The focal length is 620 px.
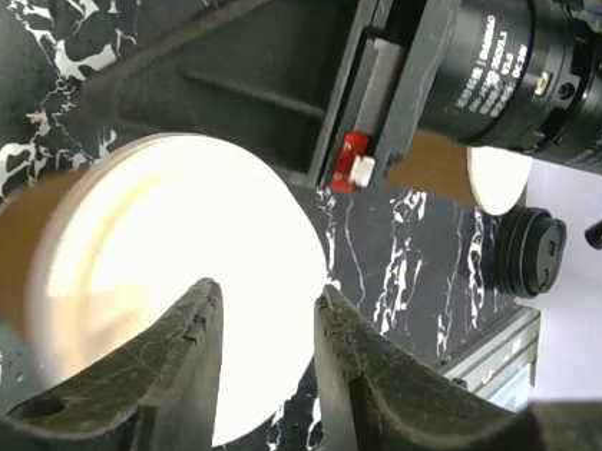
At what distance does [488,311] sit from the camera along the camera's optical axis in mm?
613

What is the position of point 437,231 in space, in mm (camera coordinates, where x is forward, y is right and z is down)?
(501, 109, 5)

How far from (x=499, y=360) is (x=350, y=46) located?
21.35 inches

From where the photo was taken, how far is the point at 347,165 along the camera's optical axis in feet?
0.643

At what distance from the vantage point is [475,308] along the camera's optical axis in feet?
1.924

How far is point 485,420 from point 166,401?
0.128 feet

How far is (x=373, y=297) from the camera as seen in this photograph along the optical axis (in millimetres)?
437

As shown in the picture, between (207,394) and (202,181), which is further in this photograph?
(202,181)

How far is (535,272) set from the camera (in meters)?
0.588

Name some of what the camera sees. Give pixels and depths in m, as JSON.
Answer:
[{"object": "lidded cup", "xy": [152, 231], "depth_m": 0.153}]

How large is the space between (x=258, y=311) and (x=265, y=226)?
25 millimetres

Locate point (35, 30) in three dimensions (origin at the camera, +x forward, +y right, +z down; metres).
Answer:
(0.222, -0.098, -0.071)

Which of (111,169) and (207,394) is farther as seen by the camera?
(111,169)

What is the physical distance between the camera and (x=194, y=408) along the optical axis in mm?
102

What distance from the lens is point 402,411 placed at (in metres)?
0.075

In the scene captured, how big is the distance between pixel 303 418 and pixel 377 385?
0.323m

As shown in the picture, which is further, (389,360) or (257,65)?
(257,65)

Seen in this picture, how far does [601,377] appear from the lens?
692mm
